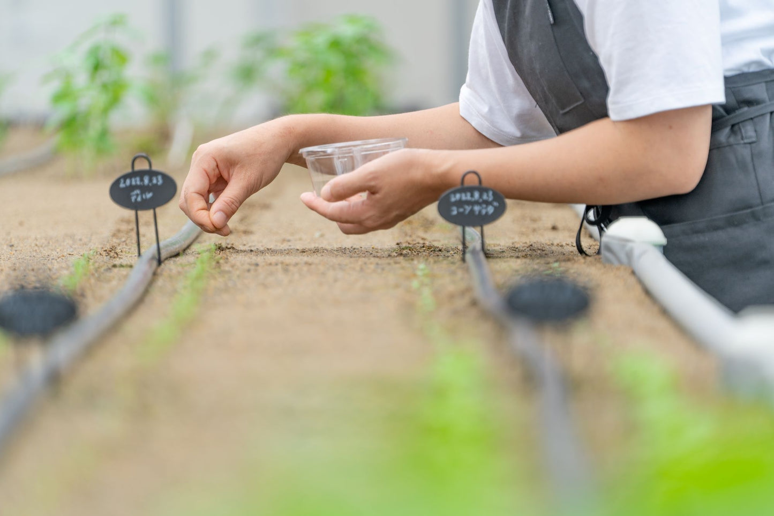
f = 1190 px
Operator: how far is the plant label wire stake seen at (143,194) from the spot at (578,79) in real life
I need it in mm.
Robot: 398mm.
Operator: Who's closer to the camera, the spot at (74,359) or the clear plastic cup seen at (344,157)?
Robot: The spot at (74,359).
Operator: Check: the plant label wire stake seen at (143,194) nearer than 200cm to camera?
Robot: Yep.
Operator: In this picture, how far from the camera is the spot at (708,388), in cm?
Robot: 74.4cm.
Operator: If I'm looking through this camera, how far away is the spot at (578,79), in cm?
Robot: 103.0cm.
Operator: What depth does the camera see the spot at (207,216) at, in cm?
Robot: 111.4cm.
